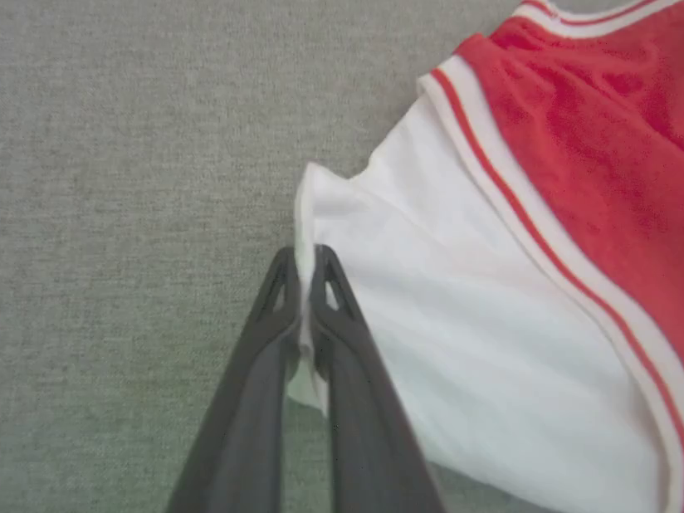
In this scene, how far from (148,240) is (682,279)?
0.565ft

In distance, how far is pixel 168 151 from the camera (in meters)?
0.131

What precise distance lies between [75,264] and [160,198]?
0.109ft

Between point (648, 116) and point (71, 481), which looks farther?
point (648, 116)

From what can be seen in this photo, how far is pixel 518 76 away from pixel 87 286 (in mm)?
164

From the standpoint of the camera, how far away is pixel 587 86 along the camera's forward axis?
0.495ft

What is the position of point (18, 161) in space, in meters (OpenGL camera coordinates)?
(-0.109, 0.032, -0.121)

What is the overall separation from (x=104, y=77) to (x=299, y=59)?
0.242 ft

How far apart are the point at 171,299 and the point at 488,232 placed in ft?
0.338

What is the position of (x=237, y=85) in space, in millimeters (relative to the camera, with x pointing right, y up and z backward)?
(-39, 64, -143)

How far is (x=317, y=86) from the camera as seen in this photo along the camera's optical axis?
14.8cm

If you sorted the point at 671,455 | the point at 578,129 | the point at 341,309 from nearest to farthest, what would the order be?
1. the point at 341,309
2. the point at 671,455
3. the point at 578,129

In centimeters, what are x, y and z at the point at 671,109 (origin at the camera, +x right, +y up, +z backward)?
(12.2, 5.5, -15.7)

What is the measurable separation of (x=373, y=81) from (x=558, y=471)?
5.46 inches

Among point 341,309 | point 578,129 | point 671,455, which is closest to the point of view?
point 341,309

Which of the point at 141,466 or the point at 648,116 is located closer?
the point at 141,466

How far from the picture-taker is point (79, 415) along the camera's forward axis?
107 mm

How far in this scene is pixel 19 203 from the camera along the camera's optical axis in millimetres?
117

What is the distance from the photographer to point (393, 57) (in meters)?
0.159

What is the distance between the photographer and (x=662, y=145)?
0.478ft

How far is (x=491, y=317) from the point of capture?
124 millimetres

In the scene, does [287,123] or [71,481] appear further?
[287,123]

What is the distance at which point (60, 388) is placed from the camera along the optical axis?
0.107m
